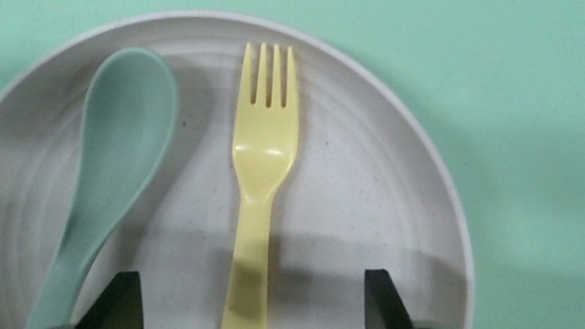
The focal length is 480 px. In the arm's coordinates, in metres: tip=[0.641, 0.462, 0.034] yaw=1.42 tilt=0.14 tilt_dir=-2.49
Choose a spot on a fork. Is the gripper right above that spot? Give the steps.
Fork: at (253, 247)
Spot straight below the gripper: (259, 270)
Gap right in the picture ≈ -0.002 m
Gap up in the picture ≈ 0.009 m
Picture right, in the arm's axes = (cos(yaw), sin(yaw)) = (cos(1.42), sin(1.42)) = (0.150, 0.989)
Picture up, in the arm's axes = (-sin(yaw), cos(yaw)) = (-0.989, 0.150)
Move = gap right × picture right + gap up × picture up = -0.002 × (0.150, 0.989) + 0.009 × (-0.989, 0.150) = (-0.009, -0.001) m
Goal = tip + move = (0.641, 0.462) + (-0.009, -0.001) = (0.632, 0.461) m
Distance to move = √((-0.009)² + (-0.001)²) = 0.009 m
Lined up (within 0.02 m)? 0.009 < 0.02, so yes
